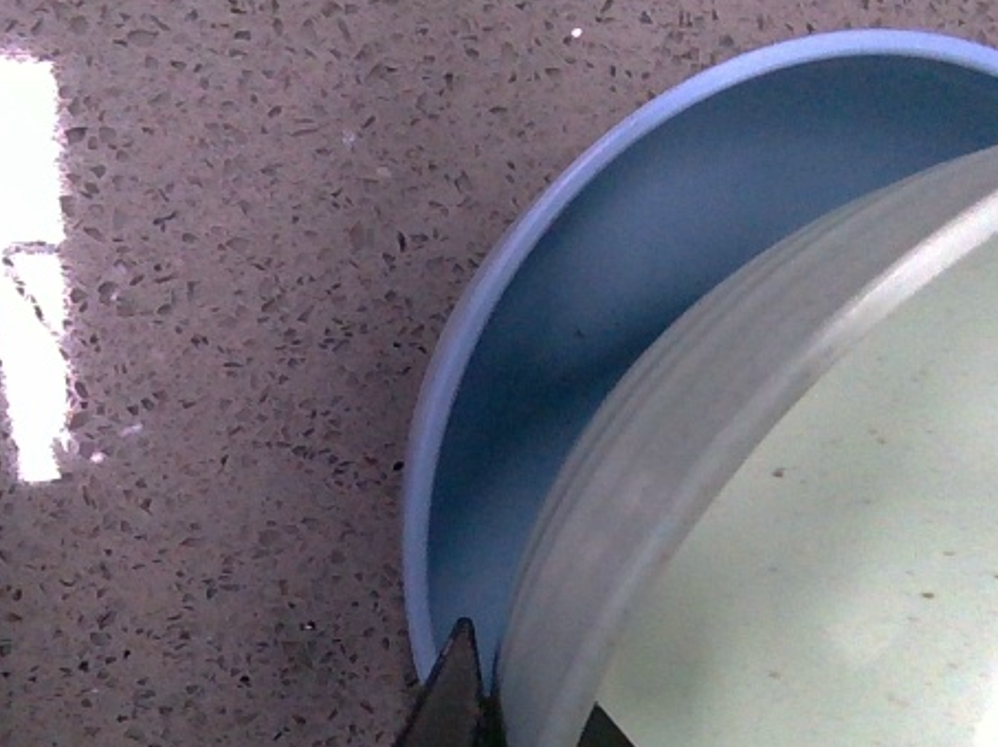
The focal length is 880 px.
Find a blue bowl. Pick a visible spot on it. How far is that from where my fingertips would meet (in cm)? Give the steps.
Where the fingertips would meet: at (465, 643), depth ≈ 10.0 cm
Blue bowl: at (519, 396), depth ≈ 14.9 cm
Ahead = object depth - fingertip depth = 14.9 - 10.0 = 4.9 cm
Right of the fingertips ≈ 1.3 cm
Down from the fingertips ≈ -3.1 cm
Straight-line distance = √(ahead² + right² + down²) = √(4.9² + 1.3² + (-3.1)²) = 5.9 cm
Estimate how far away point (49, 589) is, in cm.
15.4
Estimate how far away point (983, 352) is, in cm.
11.8
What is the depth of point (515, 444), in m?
0.151
